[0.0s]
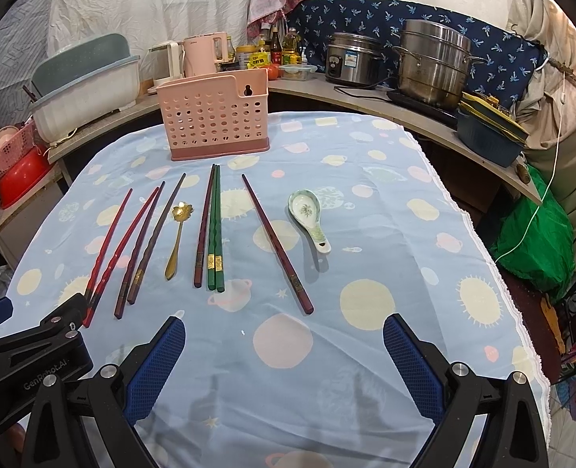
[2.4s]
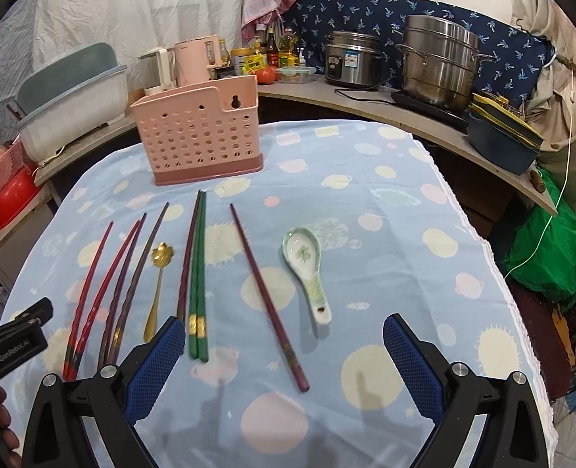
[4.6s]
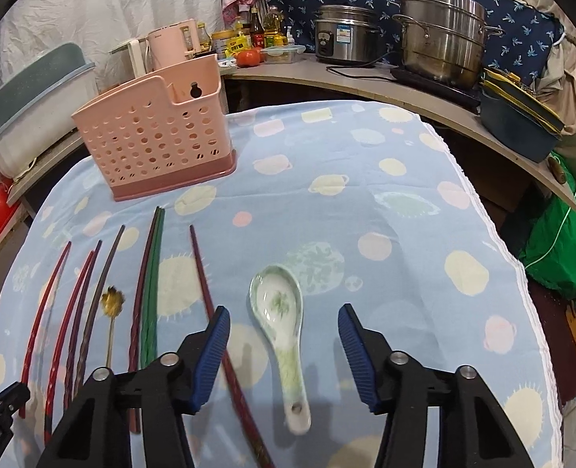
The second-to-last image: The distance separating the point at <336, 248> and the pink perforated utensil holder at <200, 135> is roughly 243mm.
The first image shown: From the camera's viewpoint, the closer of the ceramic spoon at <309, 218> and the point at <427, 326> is the point at <427, 326>.
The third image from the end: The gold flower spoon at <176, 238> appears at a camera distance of 270mm.
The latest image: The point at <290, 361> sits 135mm from the camera.
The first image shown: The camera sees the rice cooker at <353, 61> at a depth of 827mm.
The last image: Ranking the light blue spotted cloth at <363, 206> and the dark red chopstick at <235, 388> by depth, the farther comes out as the light blue spotted cloth.
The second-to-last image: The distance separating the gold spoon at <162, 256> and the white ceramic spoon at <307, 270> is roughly 160mm.
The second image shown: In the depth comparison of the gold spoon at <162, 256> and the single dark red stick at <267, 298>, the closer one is the single dark red stick.
